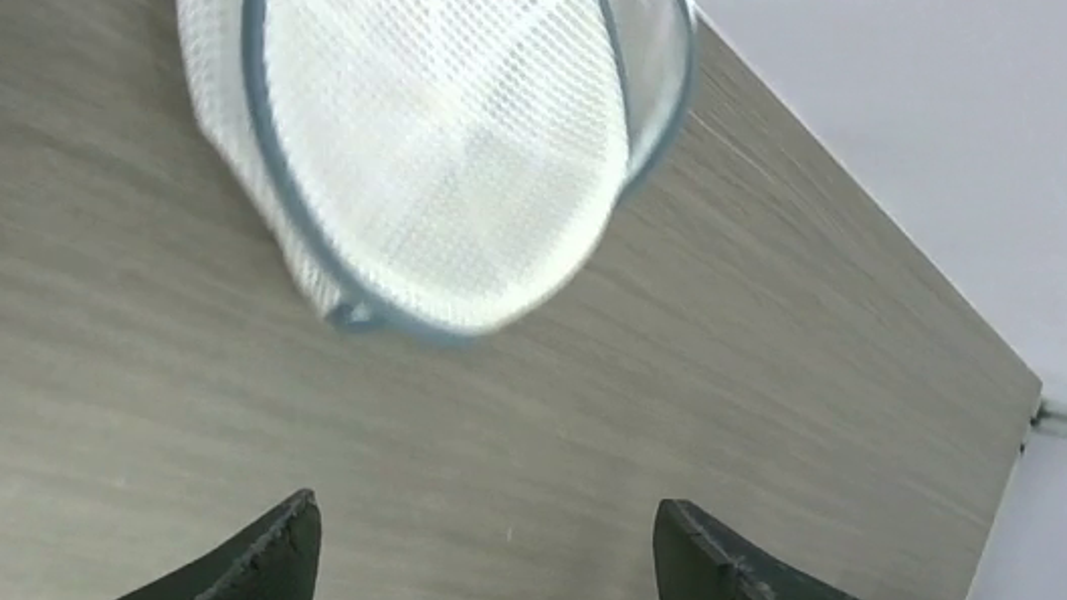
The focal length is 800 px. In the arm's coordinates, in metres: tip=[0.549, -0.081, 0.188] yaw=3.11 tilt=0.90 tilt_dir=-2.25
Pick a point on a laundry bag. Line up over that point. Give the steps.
Laundry bag: pixel (435, 97)
Where the gripper would land: (215, 385)
Offset right in the image ≈ 0.063 m
Offset up in the image ≈ 0.095 m
Image right, in the arm's axes = (cos(yaw), sin(yaw)) = (cos(3.11), sin(3.11)) = (-1.000, 0.032)
Image up, in the arm's axes = (-sin(yaw), cos(yaw)) = (-0.032, -1.000)
Move = offset right * image right + offset up * image up = 0.063 * (-1.000, 0.032) + 0.095 * (-0.032, -1.000) = (-0.066, -0.093) m
New position = tip + move = (0.549, -0.081) + (-0.066, -0.093) = (0.483, -0.174) m
Length of the move = sqrt((-0.066)^2 + (-0.093)^2) = 0.114 m
Lined up before moving (within 0.02 m)? 0.114 >= 0.02, so no
